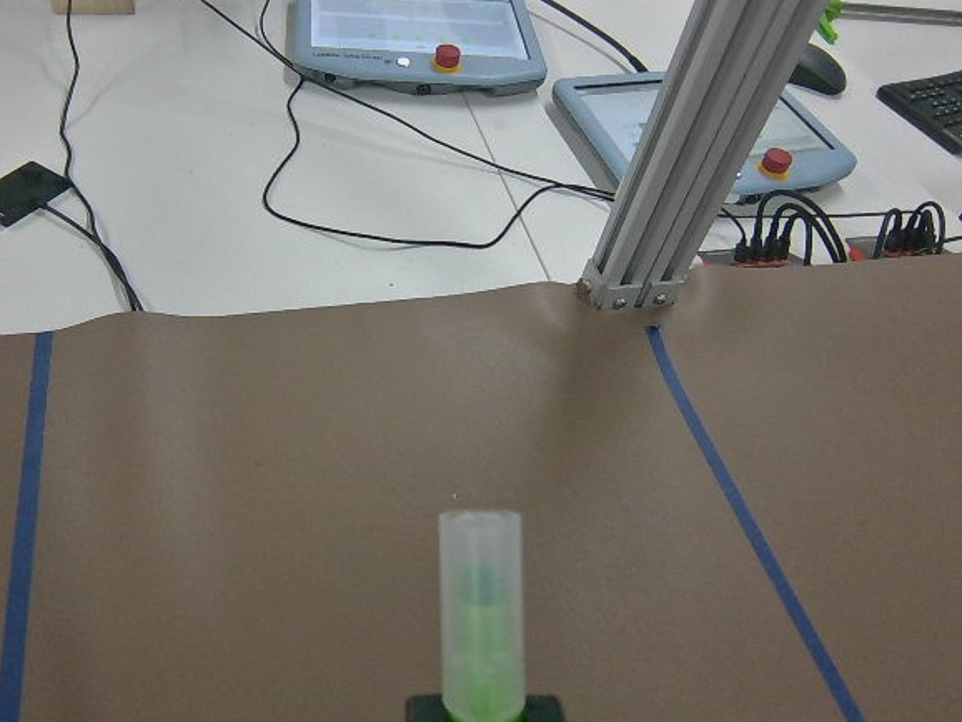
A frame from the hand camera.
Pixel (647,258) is 0.053 meters above the work surface.
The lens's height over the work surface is 0.397 meters.
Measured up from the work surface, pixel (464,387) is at 0.000 meters.
